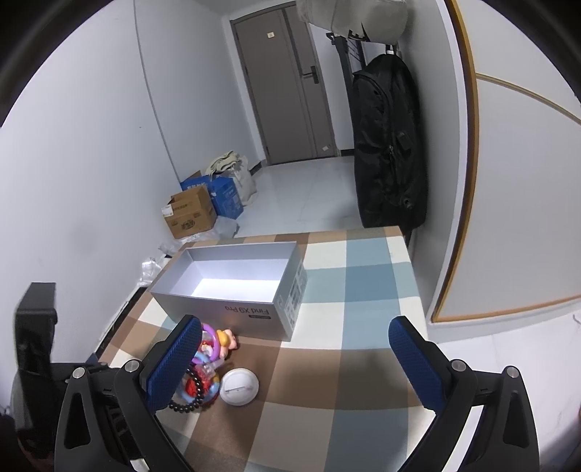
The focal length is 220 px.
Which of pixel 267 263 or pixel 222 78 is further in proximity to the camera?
pixel 222 78

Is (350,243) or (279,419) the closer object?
(279,419)

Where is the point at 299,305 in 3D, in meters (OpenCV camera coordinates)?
(0.003, 0.062, 0.259)

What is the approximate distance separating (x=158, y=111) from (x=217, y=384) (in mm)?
1560

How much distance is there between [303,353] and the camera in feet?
0.693

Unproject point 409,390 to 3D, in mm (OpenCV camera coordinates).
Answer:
(98, 121, 149)

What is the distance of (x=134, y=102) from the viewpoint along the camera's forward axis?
0.819m

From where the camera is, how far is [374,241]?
331 millimetres

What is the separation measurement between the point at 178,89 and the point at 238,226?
3.831 ft

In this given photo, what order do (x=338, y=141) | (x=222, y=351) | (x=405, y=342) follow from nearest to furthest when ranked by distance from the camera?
1. (x=405, y=342)
2. (x=222, y=351)
3. (x=338, y=141)

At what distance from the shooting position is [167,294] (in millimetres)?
232

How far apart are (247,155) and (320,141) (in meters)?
0.836

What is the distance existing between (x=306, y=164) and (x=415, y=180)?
2074mm

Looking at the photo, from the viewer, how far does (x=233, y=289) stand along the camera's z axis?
0.312 m

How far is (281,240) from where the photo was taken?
0.395 m

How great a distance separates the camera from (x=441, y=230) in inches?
15.05

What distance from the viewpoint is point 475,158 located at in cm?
24.0

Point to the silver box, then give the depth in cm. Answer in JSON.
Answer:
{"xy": [232, 312], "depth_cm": 21.5}
